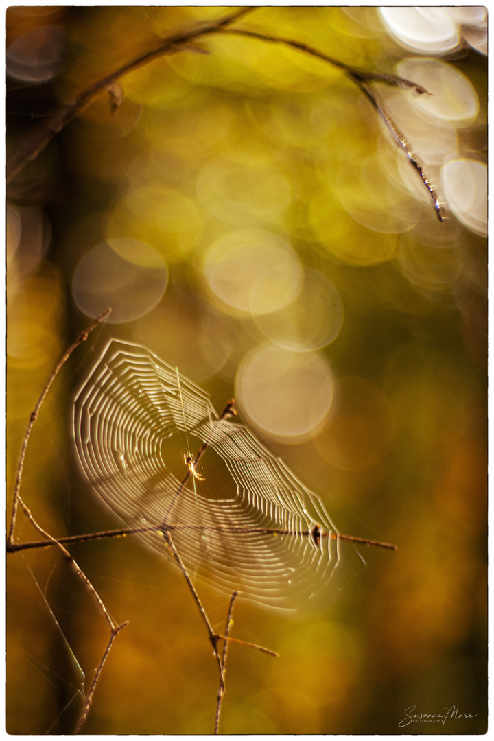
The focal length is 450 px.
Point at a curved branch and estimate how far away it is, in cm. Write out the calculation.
Position in the image: (106, 86)
Edge pixels: (7, 166), (253, 8)
Span in the image = √((253 − 7)² + (166 − 8)²) = 292 px
Physical span ≈ 12.6 cm
Distance = focal length × physical span ÷ span in the image = 450 × 12.6 ÷ 292 = 19.4 cm
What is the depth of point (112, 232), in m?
0.26
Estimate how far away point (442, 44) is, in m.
0.24
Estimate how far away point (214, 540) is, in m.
0.23
